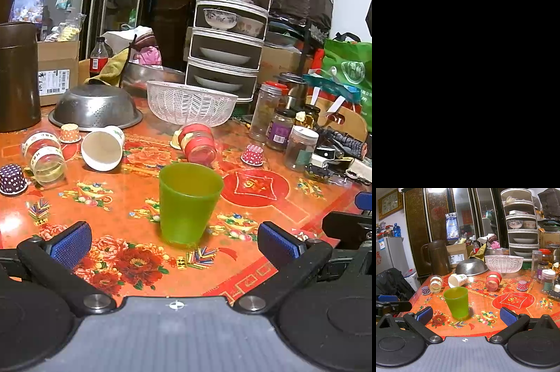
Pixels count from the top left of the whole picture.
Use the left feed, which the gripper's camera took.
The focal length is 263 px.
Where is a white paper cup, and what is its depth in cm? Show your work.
Pixel: (102, 148)
Endpoints: (102, 127), (102, 172)
Apparent size = 172 - 127 = 45 px
Actual size ~ 7.5 cm
Depth = focal length * actual size / apparent size = 263 * 7.5 / 45 = 43.8 cm
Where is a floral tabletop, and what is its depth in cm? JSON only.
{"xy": [262, 195], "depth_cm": 43.7}
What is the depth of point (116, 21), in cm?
119.6
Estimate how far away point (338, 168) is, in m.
0.572
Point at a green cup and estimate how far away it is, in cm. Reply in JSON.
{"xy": [187, 202], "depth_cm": 27.1}
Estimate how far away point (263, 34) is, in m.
0.720
